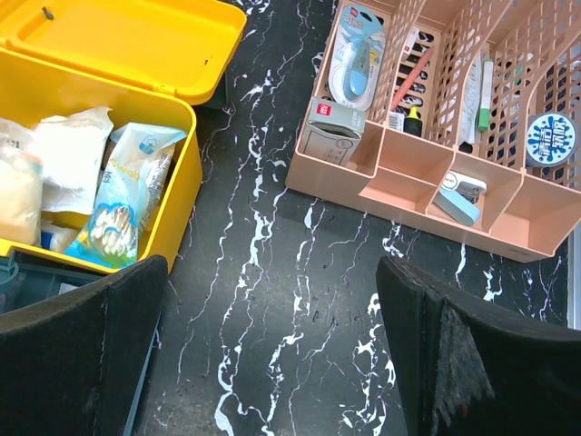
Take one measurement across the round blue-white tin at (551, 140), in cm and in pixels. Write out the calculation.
Physical span ~ 6.2 cm
Edge pixels: (551, 113), (551, 166)
Span in the image = 166 - 113 = 53 px
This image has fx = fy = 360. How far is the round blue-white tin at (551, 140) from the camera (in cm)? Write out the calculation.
Depth = focal length * physical span / span in the image = 360 * 6.2 / 53 = 42.1 cm
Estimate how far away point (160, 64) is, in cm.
36.6
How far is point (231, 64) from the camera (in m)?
0.475
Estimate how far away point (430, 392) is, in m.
0.097
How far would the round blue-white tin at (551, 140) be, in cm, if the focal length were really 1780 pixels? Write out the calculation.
Depth = focal length * physical span / span in the image = 1780 * 6.2 / 53 = 208.2 cm
